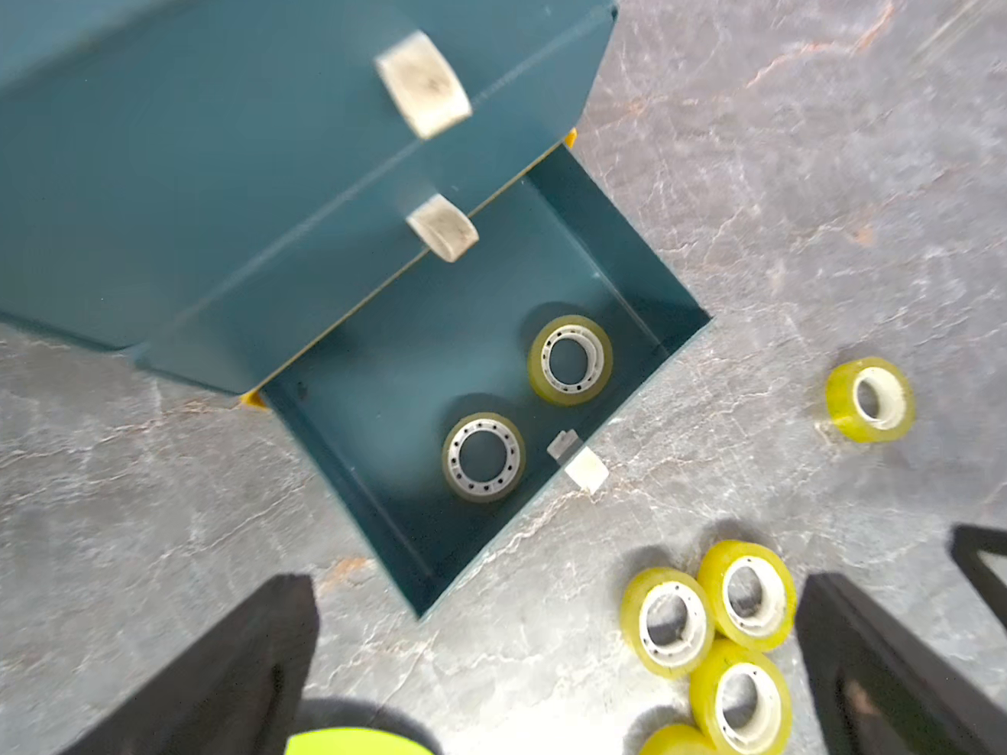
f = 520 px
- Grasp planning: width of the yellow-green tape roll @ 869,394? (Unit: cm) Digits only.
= 5.2
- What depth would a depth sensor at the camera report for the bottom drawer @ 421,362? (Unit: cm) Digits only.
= 28.8
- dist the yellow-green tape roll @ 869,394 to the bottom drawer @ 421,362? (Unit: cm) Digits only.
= 27.9
